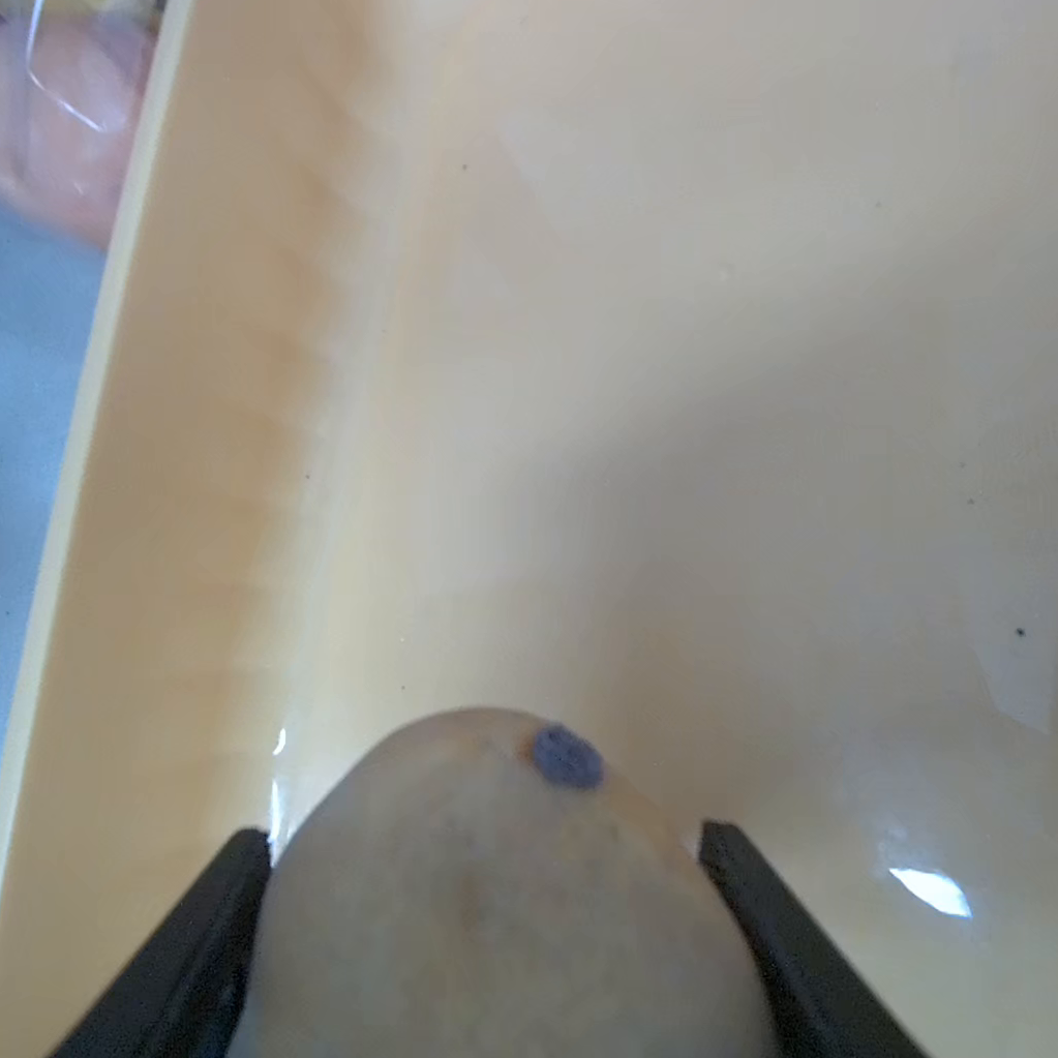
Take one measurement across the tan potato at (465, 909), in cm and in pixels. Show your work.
Real size ≈ 4.9 cm
Endpoints: (263, 909), (726, 909)
Size in pixels = 726 − 263 = 463 px
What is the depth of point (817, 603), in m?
0.164
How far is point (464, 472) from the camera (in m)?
0.194
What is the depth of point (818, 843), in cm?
15.9
